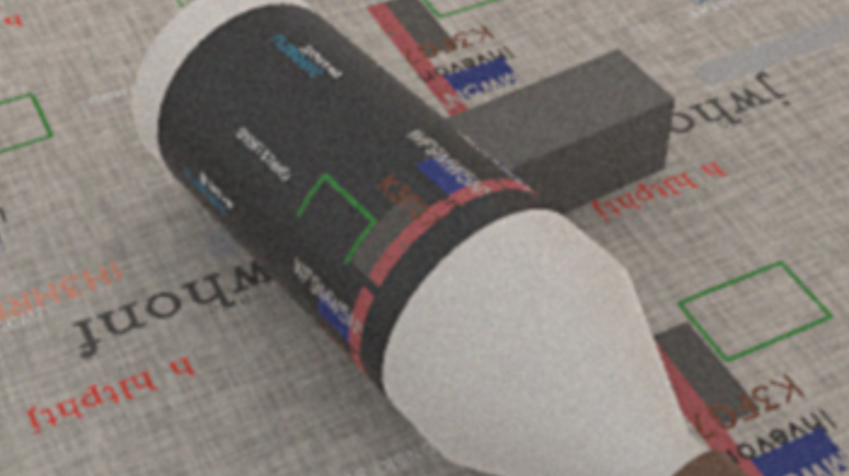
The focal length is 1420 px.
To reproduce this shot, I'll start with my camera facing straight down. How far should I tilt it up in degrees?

44

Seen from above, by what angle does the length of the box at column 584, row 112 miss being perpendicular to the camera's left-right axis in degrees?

59

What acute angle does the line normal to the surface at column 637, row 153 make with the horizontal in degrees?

0

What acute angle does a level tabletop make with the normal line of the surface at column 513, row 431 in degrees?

19

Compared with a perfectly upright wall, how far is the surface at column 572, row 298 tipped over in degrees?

63

